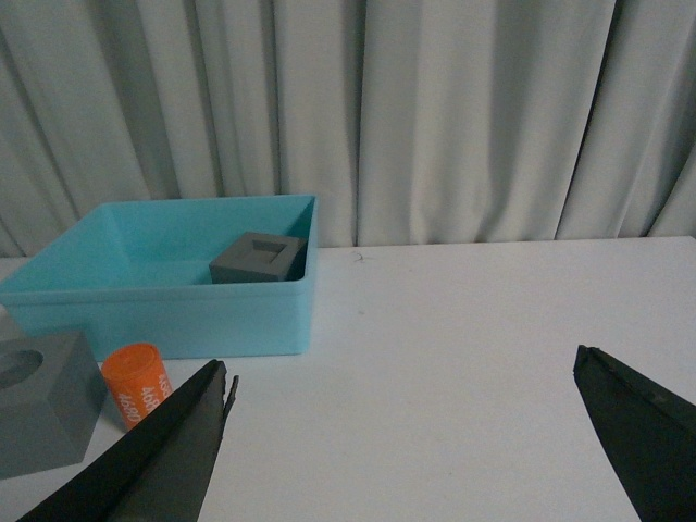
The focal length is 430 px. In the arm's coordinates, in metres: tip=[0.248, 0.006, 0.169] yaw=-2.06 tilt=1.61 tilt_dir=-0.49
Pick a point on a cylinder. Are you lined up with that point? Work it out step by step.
Cylinder: pixel (136, 381)
Going straight down, the gripper lands: below the image
Error right in the image ~ -0.188 m
Error up in the image ~ 0.190 m
Image right, in the arm's axes = (cos(yaw), sin(yaw)) = (cos(-2.06), sin(-2.06)) = (-0.470, -0.883)
Image up, in the arm's axes = (-sin(yaw), cos(yaw)) = (0.883, -0.470)
Move = error right * image right + error up * image up = -0.188 * (-0.470, -0.883) + 0.190 * (0.883, -0.470) = (0.256, 0.077) m
New position = tip + move = (0.248, 0.006) + (0.256, 0.077) = (0.504, 0.083) m
Length of the move = sqrt(0.256**2 + 0.077**2) = 0.267 m
Lined up (within 0.02 m)? 0.267 >= 0.02, so no
